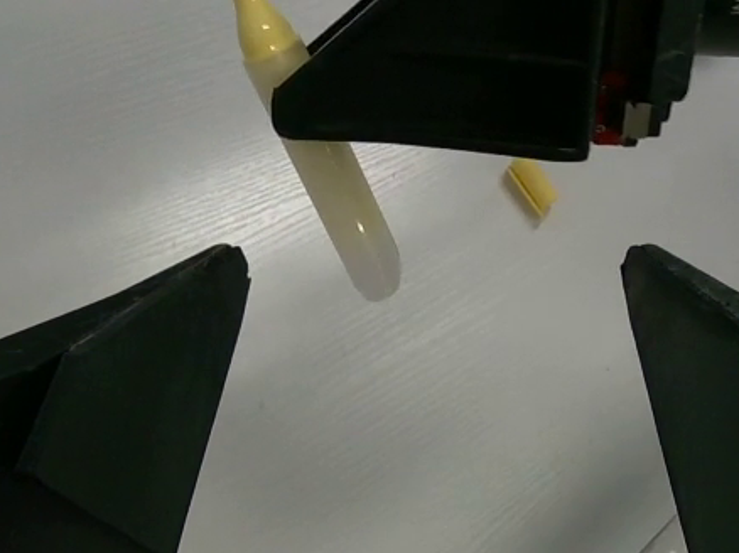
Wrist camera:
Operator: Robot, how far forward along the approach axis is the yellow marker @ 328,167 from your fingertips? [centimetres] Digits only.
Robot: 3.3
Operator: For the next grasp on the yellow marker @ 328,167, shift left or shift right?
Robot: left
